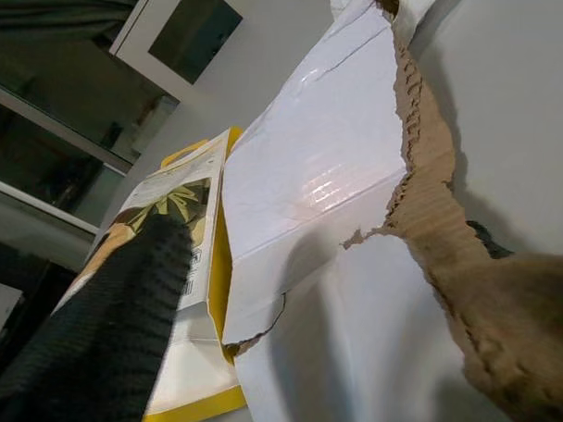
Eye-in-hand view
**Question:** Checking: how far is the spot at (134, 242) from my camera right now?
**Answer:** The camera is 82 millimeters from the spot at (134, 242).

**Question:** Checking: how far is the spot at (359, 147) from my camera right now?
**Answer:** The camera is 127 millimeters from the spot at (359, 147).

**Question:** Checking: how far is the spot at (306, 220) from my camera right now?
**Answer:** The camera is 133 millimeters from the spot at (306, 220).

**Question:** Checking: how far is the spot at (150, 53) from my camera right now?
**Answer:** The camera is 979 millimeters from the spot at (150, 53).

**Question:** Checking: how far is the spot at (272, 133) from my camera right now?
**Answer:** The camera is 158 millimeters from the spot at (272, 133).

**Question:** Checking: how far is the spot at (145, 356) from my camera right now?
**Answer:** The camera is 73 millimeters from the spot at (145, 356).

